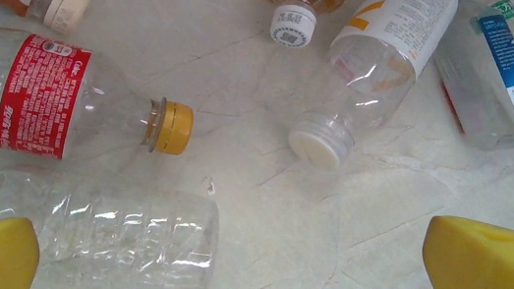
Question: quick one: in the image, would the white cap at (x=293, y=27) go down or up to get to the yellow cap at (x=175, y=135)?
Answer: down

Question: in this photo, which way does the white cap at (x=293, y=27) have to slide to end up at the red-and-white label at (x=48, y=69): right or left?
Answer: left

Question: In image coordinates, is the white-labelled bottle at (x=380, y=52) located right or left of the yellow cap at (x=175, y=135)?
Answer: right

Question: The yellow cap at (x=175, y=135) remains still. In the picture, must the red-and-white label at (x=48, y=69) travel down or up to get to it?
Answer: down

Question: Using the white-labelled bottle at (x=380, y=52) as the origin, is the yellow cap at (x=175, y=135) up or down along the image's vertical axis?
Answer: down

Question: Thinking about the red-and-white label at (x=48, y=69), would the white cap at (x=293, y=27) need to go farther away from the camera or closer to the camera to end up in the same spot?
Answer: closer

